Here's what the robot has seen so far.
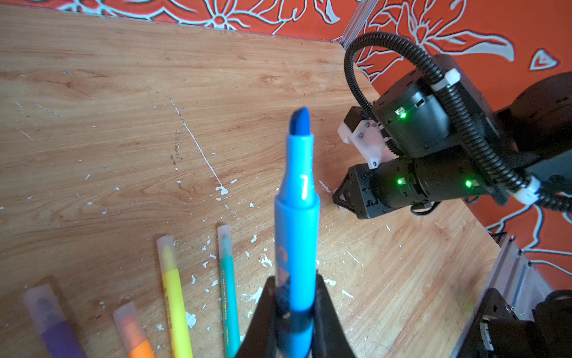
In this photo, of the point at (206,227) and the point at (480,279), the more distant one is the point at (480,279).
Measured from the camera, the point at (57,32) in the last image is 0.303 m away.
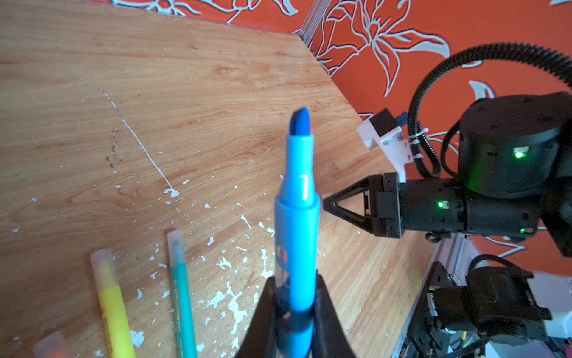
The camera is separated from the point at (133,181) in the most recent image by 0.244 m.
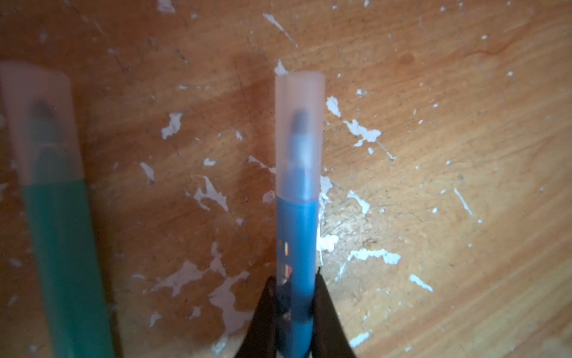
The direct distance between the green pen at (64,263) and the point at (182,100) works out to 0.069 m.
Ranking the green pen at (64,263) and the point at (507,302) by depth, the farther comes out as the point at (507,302).
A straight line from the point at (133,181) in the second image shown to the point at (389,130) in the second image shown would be 0.327 m long.
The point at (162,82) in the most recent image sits 0.081 m from the camera.
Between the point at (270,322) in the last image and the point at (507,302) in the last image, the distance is 0.166 m.
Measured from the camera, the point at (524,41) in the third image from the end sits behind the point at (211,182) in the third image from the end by 0.147 m.
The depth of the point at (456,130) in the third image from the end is 0.180 m.
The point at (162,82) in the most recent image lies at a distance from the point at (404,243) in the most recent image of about 0.138 m.
